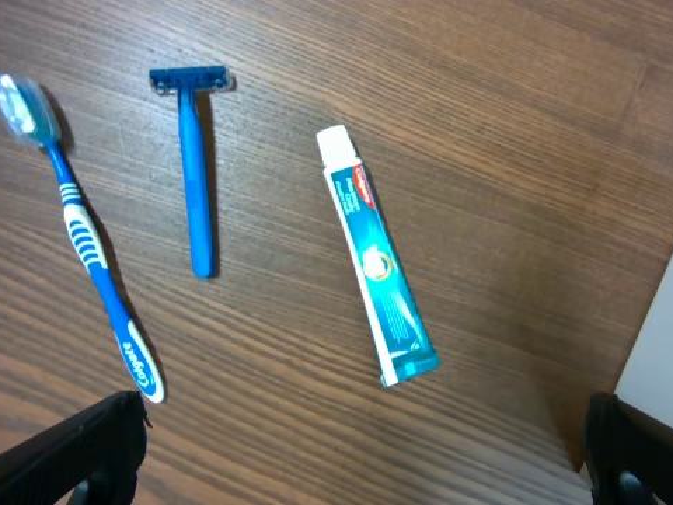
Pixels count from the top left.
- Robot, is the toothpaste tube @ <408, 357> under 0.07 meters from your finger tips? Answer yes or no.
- no
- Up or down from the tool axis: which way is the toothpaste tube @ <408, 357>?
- down
